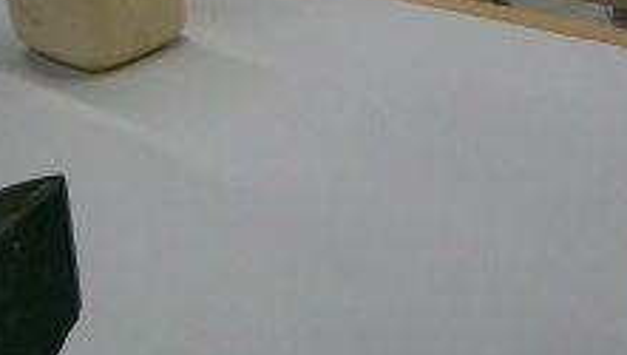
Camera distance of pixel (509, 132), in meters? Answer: 0.293 m, roughly.
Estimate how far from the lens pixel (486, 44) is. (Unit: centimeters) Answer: The depth is 38.3 cm.
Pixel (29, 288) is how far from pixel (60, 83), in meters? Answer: Looks like 0.280 m.
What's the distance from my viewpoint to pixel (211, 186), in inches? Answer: Looks like 10.0 in.
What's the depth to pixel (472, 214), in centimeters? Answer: Roughly 24.0 cm from the viewpoint.
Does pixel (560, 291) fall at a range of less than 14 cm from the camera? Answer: Nope.
